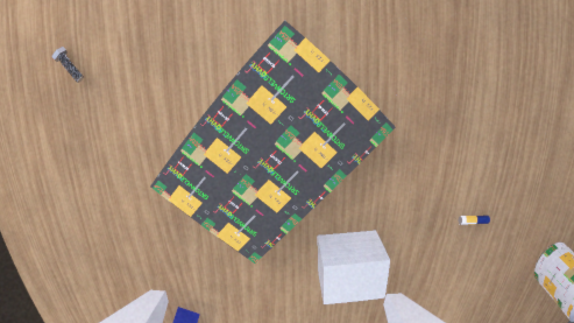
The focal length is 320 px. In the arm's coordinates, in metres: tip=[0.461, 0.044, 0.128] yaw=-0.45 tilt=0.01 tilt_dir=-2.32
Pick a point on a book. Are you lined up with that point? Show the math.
Book: at (271, 145)
Spot straight below the gripper: (277, 148)
Offset right in the picture ~ -0.005 m
Offset up in the picture ~ 0.003 m
Picture right, in the arm's axes = (cos(yaw), sin(yaw)) = (cos(-0.45), sin(-0.45)) = (0.900, -0.435)
Picture up, in the arm's axes = (-sin(yaw), cos(yaw)) = (0.435, 0.900)
Move = offset right * picture right + offset up * picture up = -0.005 * (0.900, -0.435) + 0.003 * (0.435, 0.900) = (-0.003, 0.005) m
Goal = tip + move = (0.461, 0.044) + (-0.003, 0.005) = (0.458, 0.049) m
Distance to move = sqrt((-0.003)**2 + 0.005**2) = 0.006 m
Lined up (within 0.02 m)? 0.006 < 0.02, so yes
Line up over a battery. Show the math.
Battery: at (474, 219)
Spot straight below the gripper: (277, 148)
Offset right in the picture ~ 0.239 m
Offset up in the picture ~ -0.080 m
Picture right, in the arm's axes = (cos(yaw), sin(yaw)) = (cos(-0.45), sin(-0.45)) = (0.900, -0.435)
Picture up, in the arm's axes = (-sin(yaw), cos(yaw)) = (0.435, 0.900)
Move = offset right * picture right + offset up * picture up = 0.239 * (0.900, -0.435) + (-0.080) * (0.435, 0.900) = (0.180, -0.176) m
Goal = tip + move = (0.461, 0.044) + (0.180, -0.176) = (0.641, -0.132) m
Distance to move = sqrt(0.180**2 + (-0.176)**2) = 0.252 m
Already lined up (within 0.02 m)? 0.252 >= 0.02, so no
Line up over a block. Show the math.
Block: at (352, 267)
Spot straight below the gripper: (277, 148)
Offset right in the picture ~ 0.075 m
Offset up in the picture ~ -0.108 m
Picture right, in the arm's axes = (cos(yaw), sin(yaw)) = (cos(-0.45), sin(-0.45)) = (0.900, -0.435)
Picture up, in the arm's axes = (-sin(yaw), cos(yaw)) = (0.435, 0.900)
Move = offset right * picture right + offset up * picture up = 0.075 * (0.900, -0.435) + (-0.108) * (0.435, 0.900) = (0.021, -0.130) m
Goal = tip + move = (0.461, 0.044) + (0.021, -0.130) = (0.482, -0.086) m
Distance to move = sqrt(0.021**2 + (-0.130)**2) = 0.132 m
Already lined up (within 0.02 m)? 0.132 >= 0.02, so no
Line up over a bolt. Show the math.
Bolt: at (68, 63)
Spot straight below the gripper: (277, 148)
Offset right in the picture ~ -0.213 m
Offset up in the picture ~ 0.092 m
Picture right, in the arm's axes = (cos(yaw), sin(yaw)) = (cos(-0.45), sin(-0.45)) = (0.900, -0.435)
Picture up, in the arm's axes = (-sin(yaw), cos(yaw)) = (0.435, 0.900)
Move = offset right * picture right + offset up * picture up = -0.213 * (0.900, -0.435) + 0.092 * (0.435, 0.900) = (-0.152, 0.175) m
Goal = tip + move = (0.461, 0.044) + (-0.152, 0.175) = (0.309, 0.219) m
Distance to move = sqrt((-0.152)**2 + 0.175**2) = 0.232 m
Already lined up (within 0.02 m)? 0.232 >= 0.02, so no
